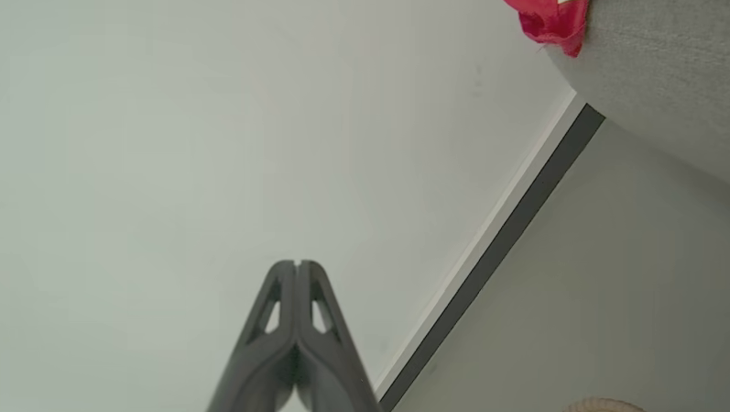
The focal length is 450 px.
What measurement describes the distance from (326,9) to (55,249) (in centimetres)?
53.2

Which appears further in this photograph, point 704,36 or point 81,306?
point 81,306

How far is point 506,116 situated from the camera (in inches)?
26.51

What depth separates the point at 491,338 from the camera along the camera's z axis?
75.8 cm

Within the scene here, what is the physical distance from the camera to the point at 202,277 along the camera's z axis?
70.4 cm

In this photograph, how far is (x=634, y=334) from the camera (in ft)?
1.807

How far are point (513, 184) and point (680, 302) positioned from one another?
271 mm

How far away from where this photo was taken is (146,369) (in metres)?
0.774

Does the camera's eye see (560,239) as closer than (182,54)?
No

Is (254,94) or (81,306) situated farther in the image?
(81,306)

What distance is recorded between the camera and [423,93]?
2.081ft

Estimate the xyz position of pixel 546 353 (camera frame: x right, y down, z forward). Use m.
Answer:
(0.254, 0.208, 0.650)

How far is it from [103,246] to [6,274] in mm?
174

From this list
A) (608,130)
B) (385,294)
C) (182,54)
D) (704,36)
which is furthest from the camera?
(385,294)

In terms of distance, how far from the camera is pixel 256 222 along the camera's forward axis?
26.61 inches

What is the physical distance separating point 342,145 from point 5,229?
0.524 m

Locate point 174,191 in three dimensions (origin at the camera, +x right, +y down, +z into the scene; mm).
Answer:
(-278, -23, 629)

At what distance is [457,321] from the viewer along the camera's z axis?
2.771 feet

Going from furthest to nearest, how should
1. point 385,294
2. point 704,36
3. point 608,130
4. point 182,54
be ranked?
point 385,294 > point 608,130 > point 182,54 > point 704,36

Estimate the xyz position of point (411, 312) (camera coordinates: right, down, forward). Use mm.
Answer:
(83, 192, 817)

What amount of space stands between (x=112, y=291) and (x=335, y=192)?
1.334ft

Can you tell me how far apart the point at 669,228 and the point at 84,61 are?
0.732 meters

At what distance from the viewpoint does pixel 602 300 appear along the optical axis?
605mm
